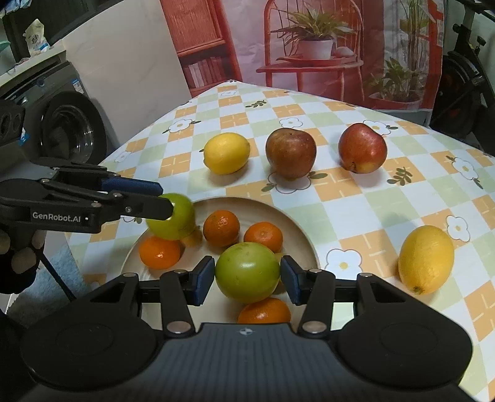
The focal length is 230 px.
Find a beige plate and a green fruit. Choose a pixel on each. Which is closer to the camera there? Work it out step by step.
Beige plate: at (217, 309), depth ≈ 19.5 cm
Green fruit: at (248, 268), depth ≈ 13.4 cm
Compare the depths: 13.4 < 19.5
Answer: green fruit
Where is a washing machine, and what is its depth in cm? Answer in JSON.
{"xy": [64, 126], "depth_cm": 90.3}
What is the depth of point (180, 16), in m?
0.59
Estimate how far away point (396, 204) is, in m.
0.23
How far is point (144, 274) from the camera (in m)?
0.22
